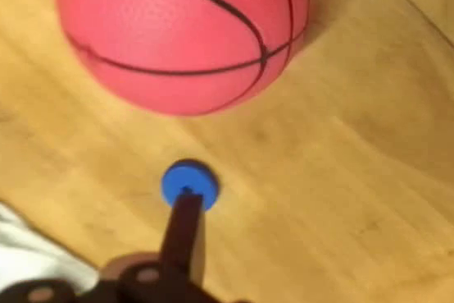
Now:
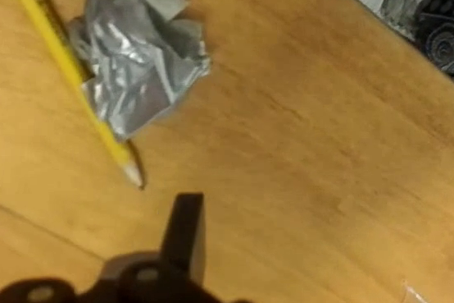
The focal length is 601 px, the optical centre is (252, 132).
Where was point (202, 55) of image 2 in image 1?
out of view
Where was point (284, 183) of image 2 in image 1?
out of view
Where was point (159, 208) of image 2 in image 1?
out of view
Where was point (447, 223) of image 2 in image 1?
out of view
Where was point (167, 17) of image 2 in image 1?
out of view
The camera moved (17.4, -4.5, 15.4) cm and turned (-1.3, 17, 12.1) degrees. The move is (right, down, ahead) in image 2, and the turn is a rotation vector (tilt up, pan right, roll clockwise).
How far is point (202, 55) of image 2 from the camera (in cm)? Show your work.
Match in image 1: out of view, so can't triangulate
Depth by eye ≈ 20.4 cm
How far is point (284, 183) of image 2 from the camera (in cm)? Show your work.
Match in image 1: out of view, so can't triangulate
Depth by eye ≈ 24.9 cm
